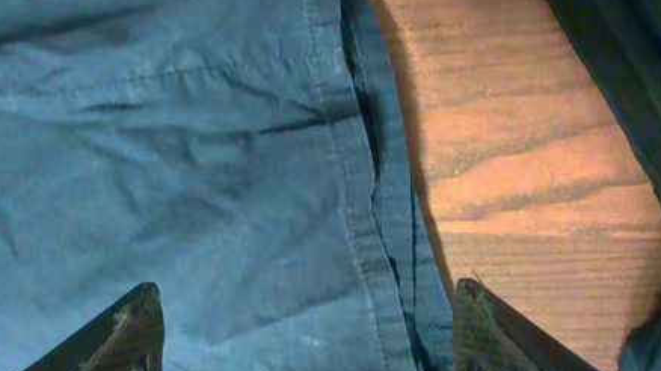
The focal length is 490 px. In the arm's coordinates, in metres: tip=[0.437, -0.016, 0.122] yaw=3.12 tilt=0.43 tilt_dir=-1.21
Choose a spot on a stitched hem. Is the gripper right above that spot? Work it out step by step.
Stitched hem: pixel (352, 174)
Going straight down, the gripper lands at: (353, 207)
Error right in the image ≈ -0.001 m
Error up in the image ≈ 0.015 m
Image right, in the arm's axes = (cos(yaw), sin(yaw)) = (cos(3.12), sin(3.12)) = (-1.000, 0.022)
Image up, in the arm's axes = (-sin(yaw), cos(yaw)) = (-0.022, -1.000)
Move = error right × image right + error up × image up = -0.001 × (-1.000, 0.022) + 0.015 × (-0.022, -1.000) = (0.001, -0.015) m
New position = tip + move = (0.437, -0.016) + (0.001, -0.015) = (0.438, -0.031) m
Distance to move = √(0.001² + (-0.015)²) = 0.015 m
Lined up (within 0.02 m)? 0.015 < 0.02, so yes
